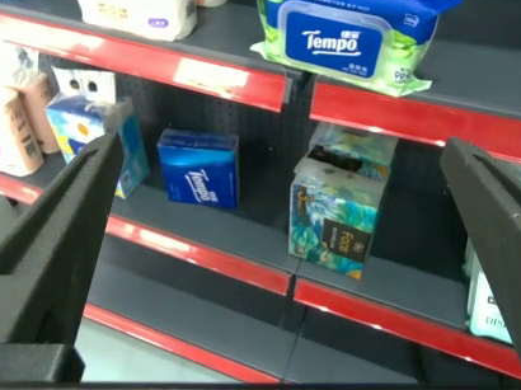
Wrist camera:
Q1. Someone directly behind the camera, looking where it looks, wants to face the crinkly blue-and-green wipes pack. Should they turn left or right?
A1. right

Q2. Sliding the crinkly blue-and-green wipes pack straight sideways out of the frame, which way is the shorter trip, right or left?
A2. right

